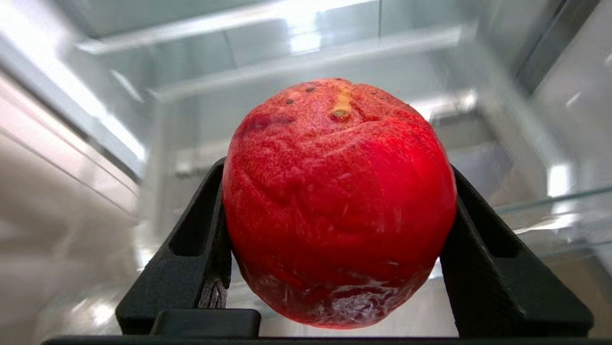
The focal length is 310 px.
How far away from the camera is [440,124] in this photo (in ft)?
1.493

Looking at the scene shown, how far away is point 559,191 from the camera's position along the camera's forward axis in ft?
1.034

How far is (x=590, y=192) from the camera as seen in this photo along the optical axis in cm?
28.2

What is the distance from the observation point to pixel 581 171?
0.931 feet

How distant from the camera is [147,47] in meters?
0.343

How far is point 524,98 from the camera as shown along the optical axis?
0.323 meters

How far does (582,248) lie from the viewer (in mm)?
309
